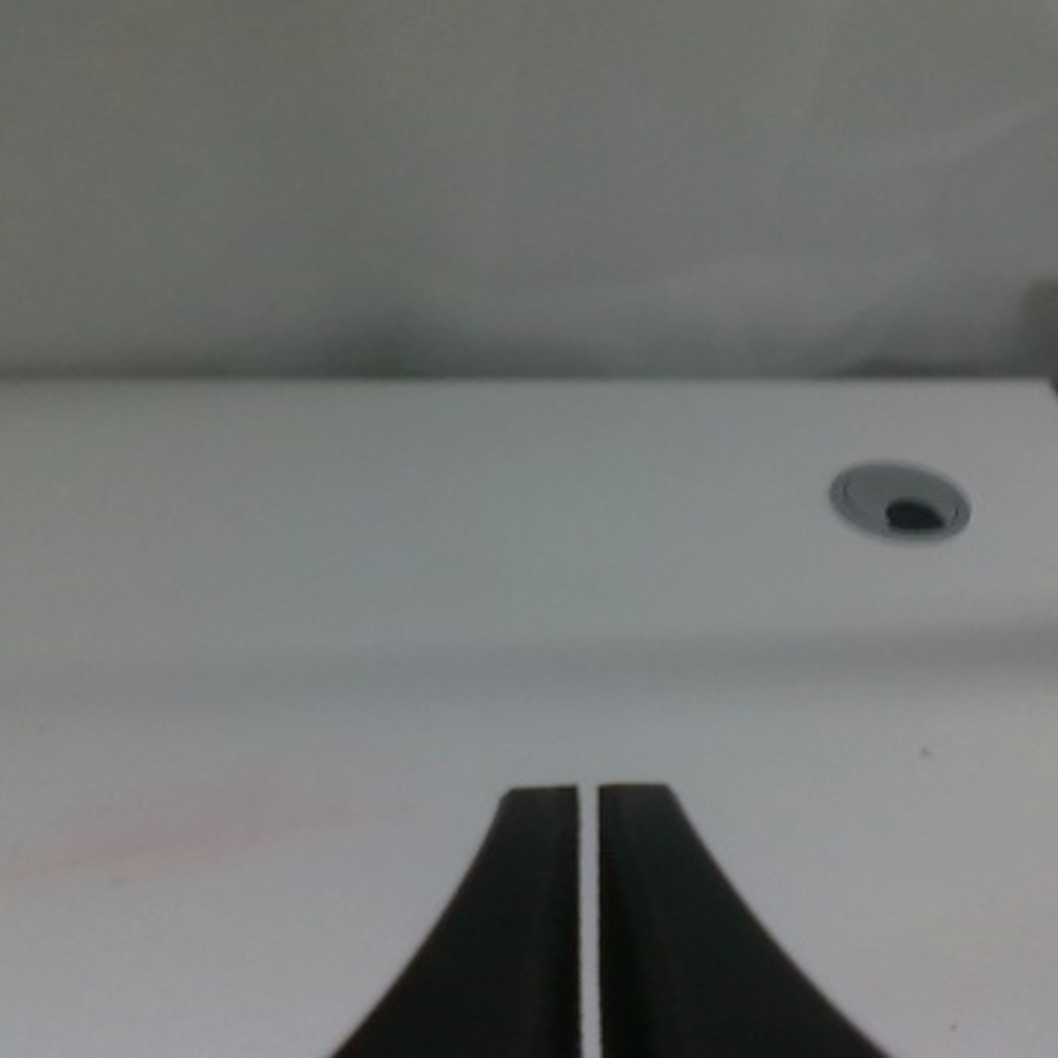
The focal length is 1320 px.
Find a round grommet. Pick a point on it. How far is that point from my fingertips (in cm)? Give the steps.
Where the fingertips would meet: pixel (609, 894), depth ~ 11.9 cm
Round grommet: pixel (903, 504), depth ~ 54.7 cm
Forward = object depth - fingertip depth = 54.7 - 11.9 = 42.8 cm
Right of the fingertips ~ 14.7 cm
Down from the fingertips ~ -4.5 cm
Total distance = sqrt(forward**2 + right**2 + down**2) = sqrt(42.8**2 + 14.7**2 + (-4.5)**2) = 45.5 cm
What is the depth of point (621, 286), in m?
0.622
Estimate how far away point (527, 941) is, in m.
0.088
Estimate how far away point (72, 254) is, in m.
0.566
